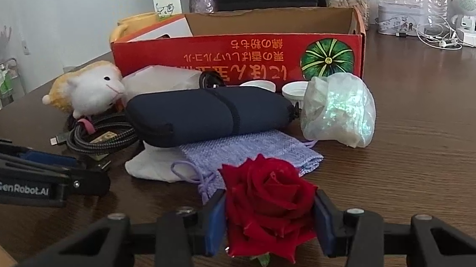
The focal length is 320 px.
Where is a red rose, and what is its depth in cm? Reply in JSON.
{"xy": [268, 200], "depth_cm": 12.6}
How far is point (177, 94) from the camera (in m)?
0.241
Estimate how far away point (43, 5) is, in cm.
114.1
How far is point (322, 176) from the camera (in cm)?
22.4
